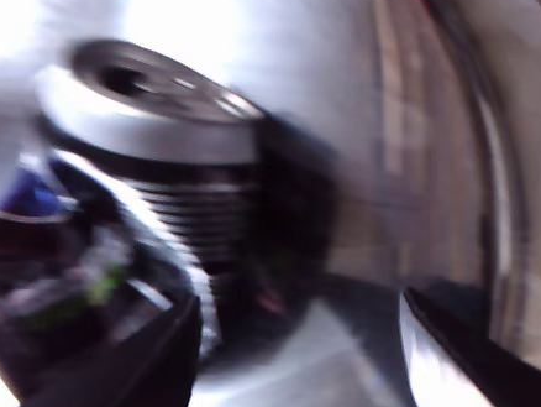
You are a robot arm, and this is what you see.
Seen from the camera, pixel (239, 371) lies at a depth of 170 mm.
The distance separating the can seen at (155, 162) and pixel (397, 228) is roughly 65 mm.
Measured from the camera, the can seen at (155, 162) is 130 mm away.
The straight-line distance between pixel (157, 358) and pixel (252, 4) is 118 mm.
Going straight from pixel (126, 114) to pixel (239, 371) covers 86 mm.
In this image, the depth of pixel (126, 114) is roughly 129 mm.
